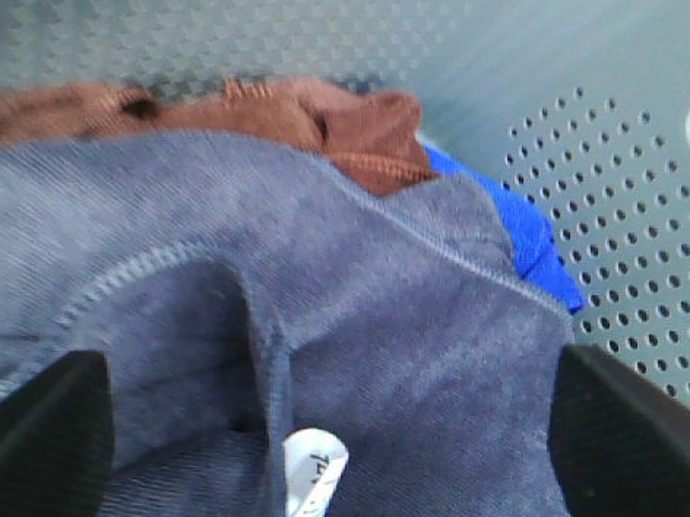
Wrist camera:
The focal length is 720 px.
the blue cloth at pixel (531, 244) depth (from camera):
32.2 cm.
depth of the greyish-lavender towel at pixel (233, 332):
22.5 cm.
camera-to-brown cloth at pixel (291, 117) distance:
26.1 cm.
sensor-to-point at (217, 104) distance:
26.6 cm.
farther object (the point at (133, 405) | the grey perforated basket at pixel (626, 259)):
The grey perforated basket at pixel (626, 259).
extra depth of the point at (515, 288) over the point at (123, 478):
6.1 cm.
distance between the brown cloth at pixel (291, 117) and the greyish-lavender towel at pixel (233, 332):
8.4 cm.
